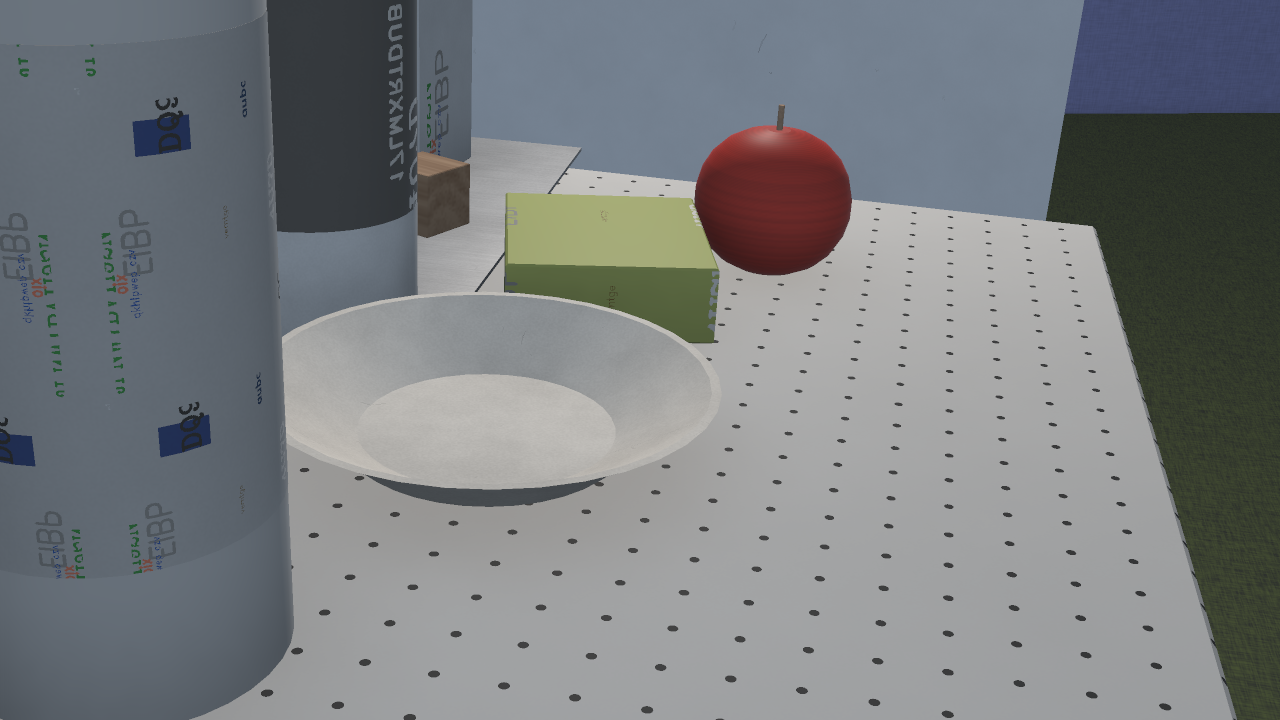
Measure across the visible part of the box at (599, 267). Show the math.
Actual span ≈ 7.7 cm
Edge pixels: (504, 265), (719, 271)
Span in the image = √((719 − 504)² + (271 − 265)²) = 215 px
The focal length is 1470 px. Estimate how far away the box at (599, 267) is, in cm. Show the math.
Distance from the camera = focal length × actual span / span in the image = 1470 × 7.7 / 215 = 52.6 cm
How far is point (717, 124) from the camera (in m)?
1.045
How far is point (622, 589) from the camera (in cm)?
38.5
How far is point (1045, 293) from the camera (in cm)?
60.9
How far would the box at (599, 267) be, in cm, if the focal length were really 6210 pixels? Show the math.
Distance from the camera = focal length × actual span / span in the image = 6210 × 7.7 / 215 = 222.4 cm
